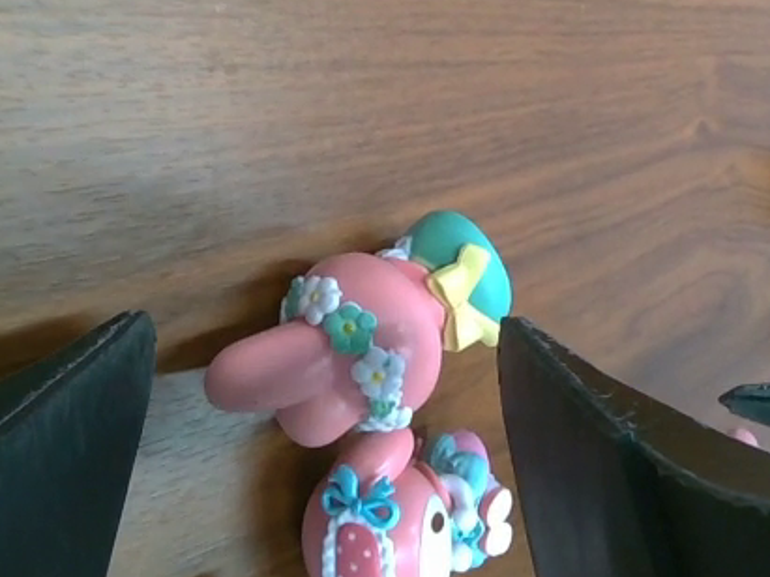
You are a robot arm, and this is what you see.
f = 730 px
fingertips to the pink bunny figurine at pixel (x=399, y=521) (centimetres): 6
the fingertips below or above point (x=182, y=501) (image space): above
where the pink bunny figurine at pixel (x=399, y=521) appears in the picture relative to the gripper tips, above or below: below
